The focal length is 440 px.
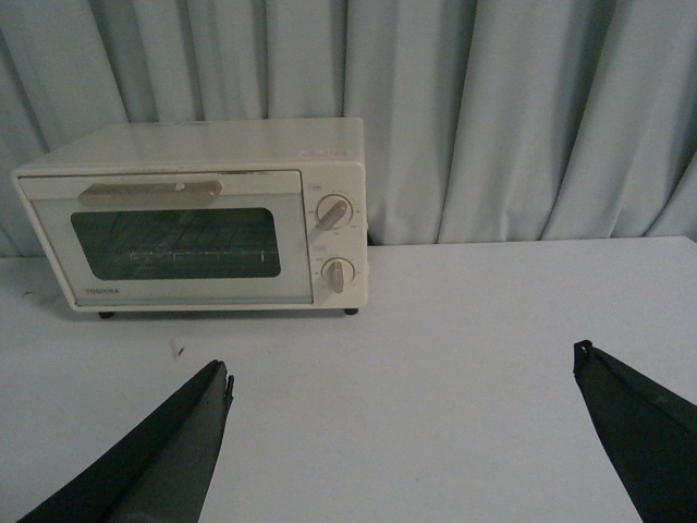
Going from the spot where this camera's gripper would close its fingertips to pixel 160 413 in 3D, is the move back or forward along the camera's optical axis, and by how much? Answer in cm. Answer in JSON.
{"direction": "back", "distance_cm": 2.0}

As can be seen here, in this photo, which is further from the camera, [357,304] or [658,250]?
[658,250]

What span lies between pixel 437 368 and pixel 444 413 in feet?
0.193

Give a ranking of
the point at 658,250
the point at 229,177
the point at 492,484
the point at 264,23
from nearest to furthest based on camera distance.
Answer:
the point at 492,484 → the point at 229,177 → the point at 264,23 → the point at 658,250

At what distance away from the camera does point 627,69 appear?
1.641ft

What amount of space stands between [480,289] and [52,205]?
51.6 centimetres

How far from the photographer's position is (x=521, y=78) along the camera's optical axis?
0.496m

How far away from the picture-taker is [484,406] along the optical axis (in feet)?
1.378

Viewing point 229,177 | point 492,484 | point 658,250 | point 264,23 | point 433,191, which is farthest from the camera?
point 658,250

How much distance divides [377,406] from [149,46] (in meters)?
0.462

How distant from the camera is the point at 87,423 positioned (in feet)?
1.332

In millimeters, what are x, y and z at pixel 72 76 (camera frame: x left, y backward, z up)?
(323, -500, 222)

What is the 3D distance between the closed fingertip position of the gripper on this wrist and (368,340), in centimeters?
40.7

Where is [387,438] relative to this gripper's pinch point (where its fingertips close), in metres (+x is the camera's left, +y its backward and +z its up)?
(-0.026, -0.290, -0.132)

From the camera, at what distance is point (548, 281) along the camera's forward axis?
0.610m

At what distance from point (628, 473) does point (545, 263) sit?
2.014ft

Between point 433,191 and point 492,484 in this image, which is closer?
point 492,484

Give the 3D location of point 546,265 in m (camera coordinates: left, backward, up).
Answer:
(-0.294, -0.646, 0.002)

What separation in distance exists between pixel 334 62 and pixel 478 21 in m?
0.165

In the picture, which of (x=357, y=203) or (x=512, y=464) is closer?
(x=512, y=464)

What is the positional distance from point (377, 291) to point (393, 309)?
4.7 centimetres

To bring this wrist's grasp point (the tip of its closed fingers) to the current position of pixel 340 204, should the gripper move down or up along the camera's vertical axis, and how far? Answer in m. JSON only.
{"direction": "up", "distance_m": 0.084}

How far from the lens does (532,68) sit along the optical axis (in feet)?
1.606

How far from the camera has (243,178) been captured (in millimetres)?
414

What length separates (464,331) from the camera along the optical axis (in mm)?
515

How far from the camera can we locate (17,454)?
1.239ft

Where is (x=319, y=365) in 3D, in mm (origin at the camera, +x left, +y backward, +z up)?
(32, -470, -107)
